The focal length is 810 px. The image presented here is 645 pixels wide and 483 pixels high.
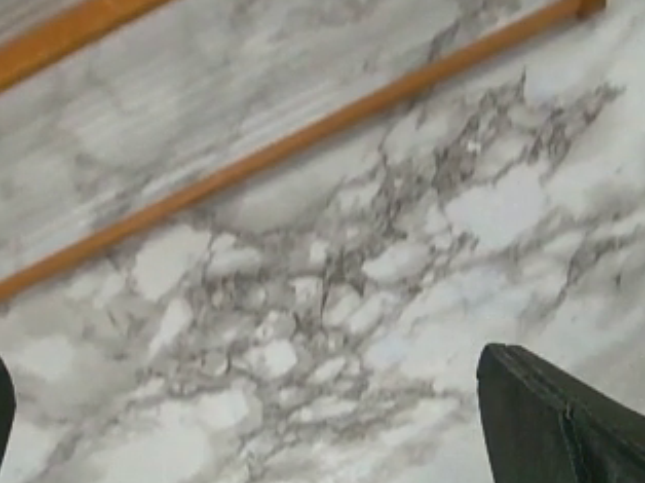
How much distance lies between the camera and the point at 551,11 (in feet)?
1.559

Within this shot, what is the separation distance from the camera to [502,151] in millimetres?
486

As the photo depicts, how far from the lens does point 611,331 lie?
0.449 m

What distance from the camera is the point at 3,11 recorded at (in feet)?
1.864

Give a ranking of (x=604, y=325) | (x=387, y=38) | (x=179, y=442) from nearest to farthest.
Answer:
(x=604, y=325), (x=179, y=442), (x=387, y=38)

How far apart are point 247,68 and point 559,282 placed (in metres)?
0.241

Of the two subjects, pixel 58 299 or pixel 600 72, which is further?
pixel 58 299

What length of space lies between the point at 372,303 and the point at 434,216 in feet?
0.207

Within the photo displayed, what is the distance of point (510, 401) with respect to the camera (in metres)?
0.133

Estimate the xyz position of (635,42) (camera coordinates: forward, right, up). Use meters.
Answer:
(0.486, 0.184, 0.117)

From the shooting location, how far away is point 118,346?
0.504 m

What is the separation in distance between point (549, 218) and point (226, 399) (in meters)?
0.217

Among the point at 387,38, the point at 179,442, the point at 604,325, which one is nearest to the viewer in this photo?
the point at 604,325

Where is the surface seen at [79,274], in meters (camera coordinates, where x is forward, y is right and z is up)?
(0.522, -0.160, -0.022)

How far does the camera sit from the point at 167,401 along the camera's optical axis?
489 mm

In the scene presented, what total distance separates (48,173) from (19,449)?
184 millimetres

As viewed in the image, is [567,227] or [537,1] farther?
[537,1]

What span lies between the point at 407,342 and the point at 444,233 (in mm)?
68

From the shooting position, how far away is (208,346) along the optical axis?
1.616ft

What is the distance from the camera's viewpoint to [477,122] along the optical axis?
1.619 ft

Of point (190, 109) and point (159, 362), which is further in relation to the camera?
point (190, 109)

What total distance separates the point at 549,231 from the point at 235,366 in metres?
0.201

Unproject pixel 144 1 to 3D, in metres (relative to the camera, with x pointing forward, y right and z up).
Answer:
(0.374, -0.083, 0.112)
